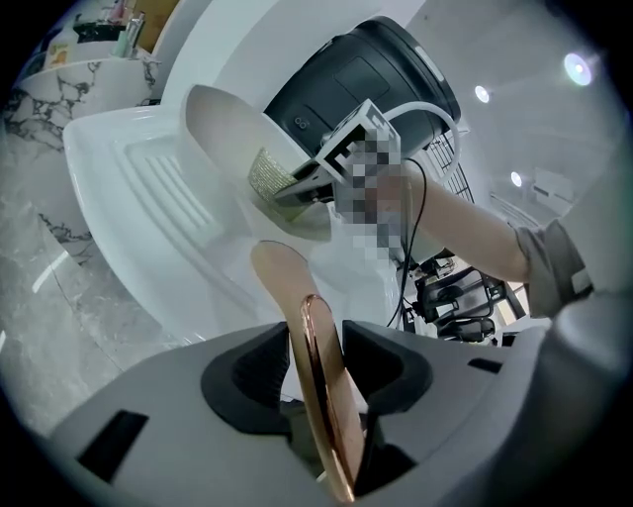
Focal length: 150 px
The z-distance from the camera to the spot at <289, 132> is forty-six centimetres.
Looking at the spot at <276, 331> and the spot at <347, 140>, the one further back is the spot at <347, 140>.
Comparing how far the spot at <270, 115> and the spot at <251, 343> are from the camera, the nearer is the spot at <251, 343>.
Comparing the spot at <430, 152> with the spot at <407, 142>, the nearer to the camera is the spot at <407, 142>.
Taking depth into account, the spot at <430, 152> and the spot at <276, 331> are six hundred eighty-two centimetres apart.
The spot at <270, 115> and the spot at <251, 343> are sixty-seven centimetres apart.
